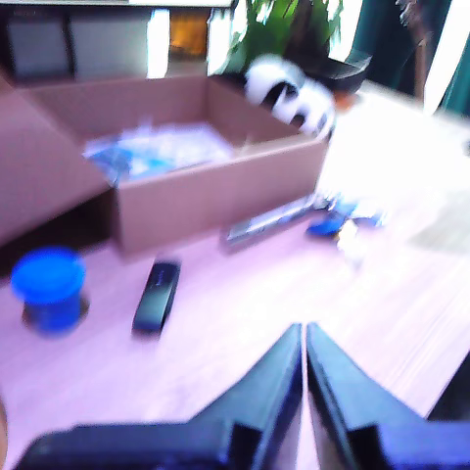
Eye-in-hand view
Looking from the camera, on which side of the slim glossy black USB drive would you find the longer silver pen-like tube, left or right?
Right.

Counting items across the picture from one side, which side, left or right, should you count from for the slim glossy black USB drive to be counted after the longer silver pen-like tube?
Right.

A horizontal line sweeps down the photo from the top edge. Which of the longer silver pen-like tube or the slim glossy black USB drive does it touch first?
The longer silver pen-like tube.

